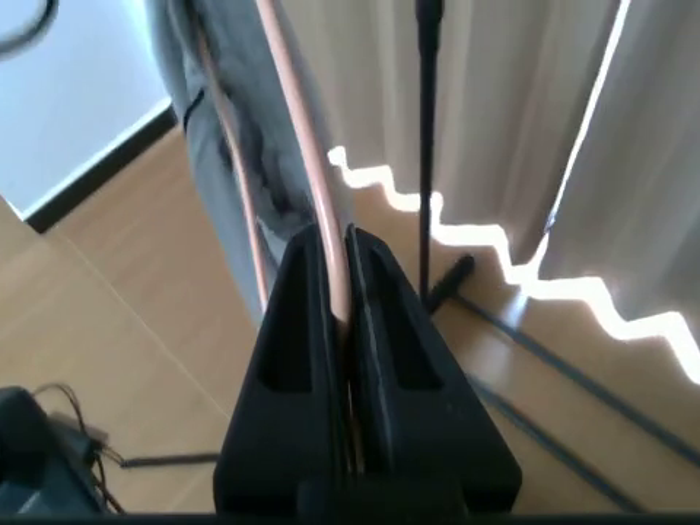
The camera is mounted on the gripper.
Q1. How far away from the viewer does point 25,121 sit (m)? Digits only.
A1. 1.464

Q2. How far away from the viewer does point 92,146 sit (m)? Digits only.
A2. 1.690

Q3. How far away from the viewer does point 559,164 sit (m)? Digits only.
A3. 0.902

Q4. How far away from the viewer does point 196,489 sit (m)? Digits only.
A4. 1.081

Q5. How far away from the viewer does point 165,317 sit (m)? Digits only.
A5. 1.315

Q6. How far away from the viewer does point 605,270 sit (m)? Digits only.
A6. 1.058

